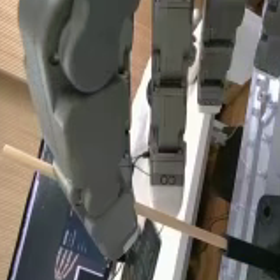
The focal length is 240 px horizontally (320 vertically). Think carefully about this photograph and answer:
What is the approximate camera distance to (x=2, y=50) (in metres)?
2.08

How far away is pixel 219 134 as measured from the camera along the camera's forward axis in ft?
3.16

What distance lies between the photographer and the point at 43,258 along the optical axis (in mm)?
841

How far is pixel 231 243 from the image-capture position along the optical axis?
15.1 centimetres

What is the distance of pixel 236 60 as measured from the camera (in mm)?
605

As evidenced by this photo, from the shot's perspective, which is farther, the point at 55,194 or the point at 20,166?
the point at 20,166

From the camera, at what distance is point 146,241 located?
0.69 m

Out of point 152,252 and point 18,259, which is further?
point 18,259

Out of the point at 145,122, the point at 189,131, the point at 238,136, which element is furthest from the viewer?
the point at 145,122

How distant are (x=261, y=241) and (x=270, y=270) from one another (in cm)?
2.8

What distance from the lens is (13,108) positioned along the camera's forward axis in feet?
8.10

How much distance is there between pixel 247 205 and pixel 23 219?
2.685 ft

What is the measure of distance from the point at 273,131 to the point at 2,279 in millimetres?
2718

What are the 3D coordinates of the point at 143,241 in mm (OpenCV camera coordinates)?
(12, 232, 729)

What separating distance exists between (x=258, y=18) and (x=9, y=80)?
8.042 ft

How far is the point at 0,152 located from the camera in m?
2.43

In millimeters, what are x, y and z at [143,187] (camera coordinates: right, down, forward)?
(16, 143, 970)

